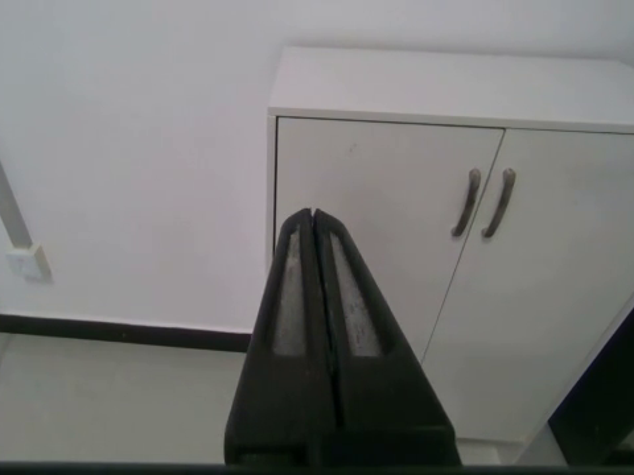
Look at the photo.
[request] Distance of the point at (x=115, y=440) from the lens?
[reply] 0.976 m
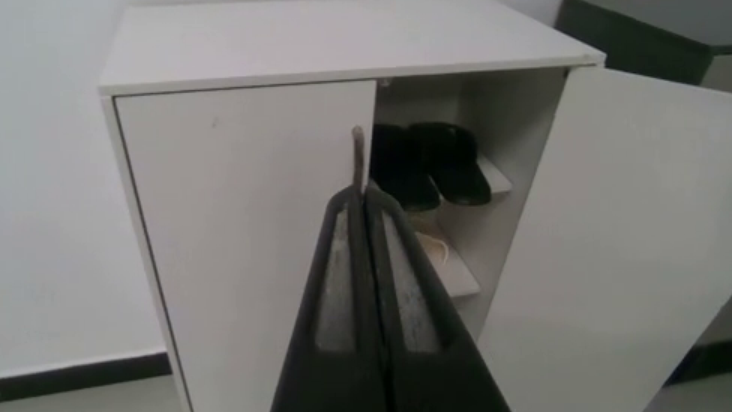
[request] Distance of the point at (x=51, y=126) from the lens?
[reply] 0.713 m
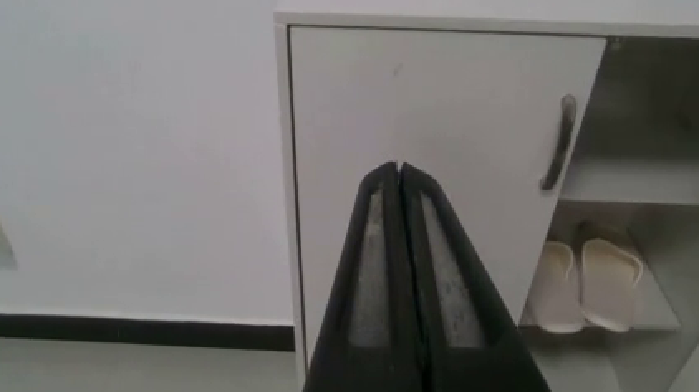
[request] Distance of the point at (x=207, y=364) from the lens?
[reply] 1.109 m
